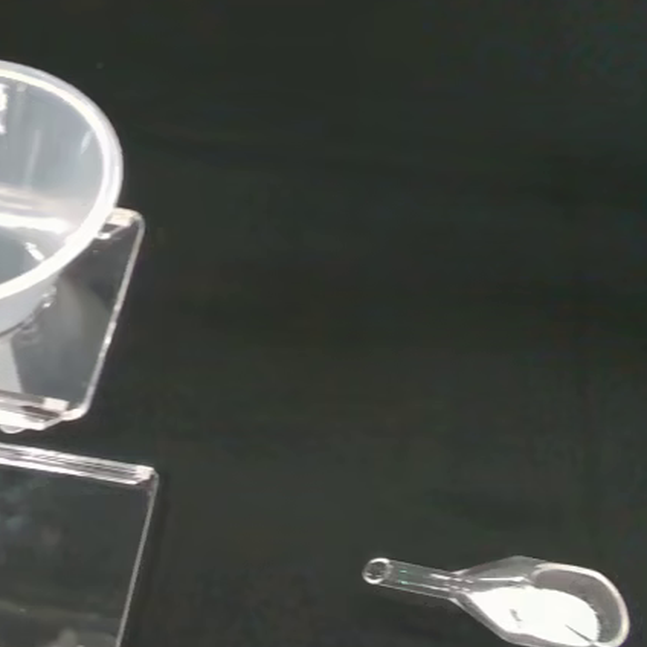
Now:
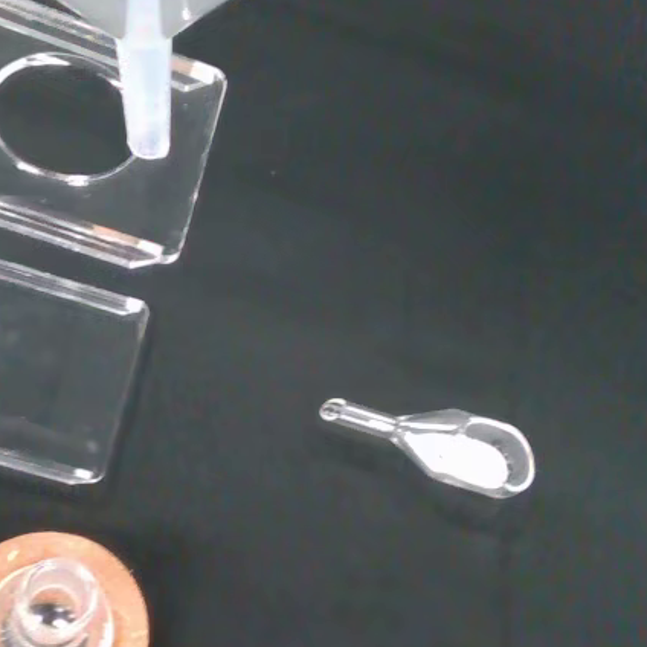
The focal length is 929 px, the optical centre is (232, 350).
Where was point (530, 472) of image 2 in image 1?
[623, 622]
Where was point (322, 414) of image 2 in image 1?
[366, 577]
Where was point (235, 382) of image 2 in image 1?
[264, 546]
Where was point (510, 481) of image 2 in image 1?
[602, 636]
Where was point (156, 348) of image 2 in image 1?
[173, 518]
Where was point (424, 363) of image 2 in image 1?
[483, 504]
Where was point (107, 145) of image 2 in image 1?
hidden
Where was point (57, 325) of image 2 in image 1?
[65, 504]
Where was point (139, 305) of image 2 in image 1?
[148, 473]
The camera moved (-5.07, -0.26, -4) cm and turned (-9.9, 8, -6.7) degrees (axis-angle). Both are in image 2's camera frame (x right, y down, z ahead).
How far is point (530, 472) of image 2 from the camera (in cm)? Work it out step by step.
Match in image 1: (623, 622)
Lens distortion: small
With the camera's turn undone = (623, 622) rotated by (9.9, -8, 6.7) degrees = (445, 479)
Parallax in x = 445 - 530 = -85 px
Pixels from centre = 445 - 232 = 213 px
Depth = (focal length * move right - pixels from centre * move ahead) / parallax = (929 * (-5.07) - 213 * (-4)) / (-85) = (-4710.03 - (-852)) / (-85) = -3858.03 / (-85) = 45.4 cm
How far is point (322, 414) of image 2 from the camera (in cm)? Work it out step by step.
Match in image 1: (366, 577)
Lens distortion: small
With the camera's turn undone = (366, 577) rotated by (9.9, -8, 6.7) degrees = (216, 417)
Parallax in x = 216 - 322 = -106 px
Pixels from centre = 216 - 232 = -16 px
Depth = (focal length * move right - pixels from centre * move ahead) / parallax = (929 * (-5.07) - (-16) * (-4)) / (-106) = (-4710.03 - 64) / (-106) = -4774.03 / (-106) = 45.0 cm
